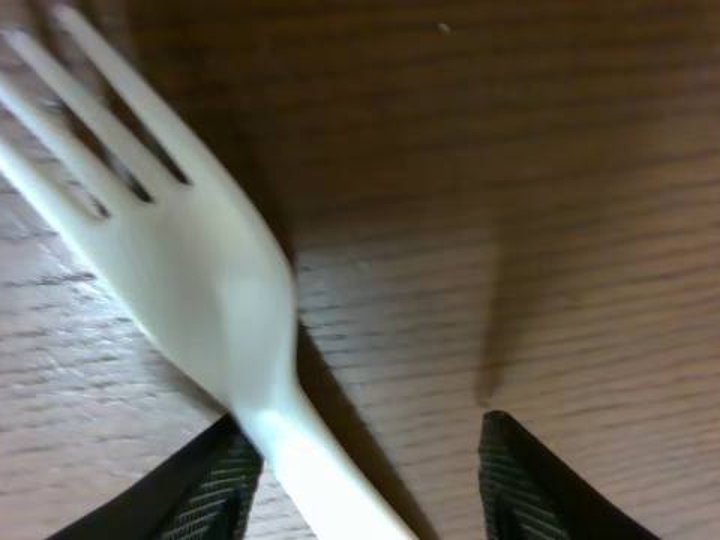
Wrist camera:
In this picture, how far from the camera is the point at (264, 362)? About 3.3 inches.
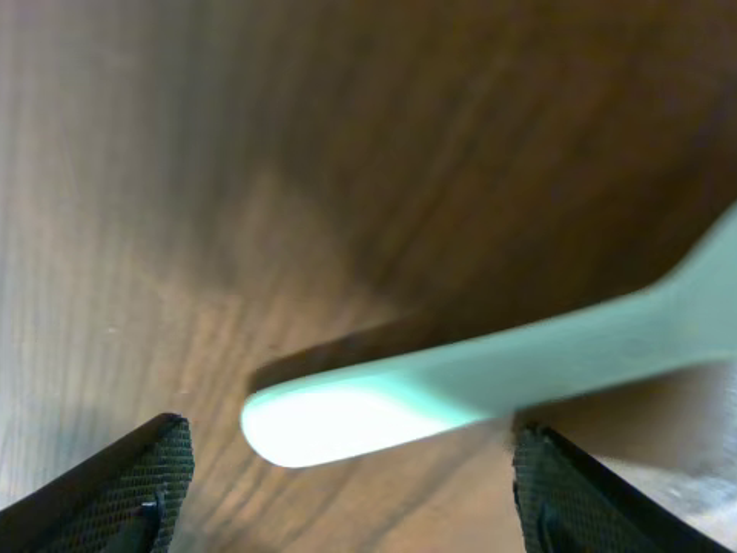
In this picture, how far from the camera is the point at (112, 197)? About 5.0 inches.
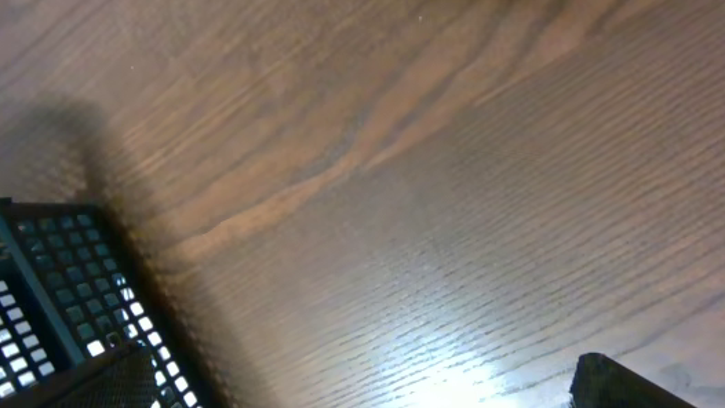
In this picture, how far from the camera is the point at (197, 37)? About 11.8 inches.
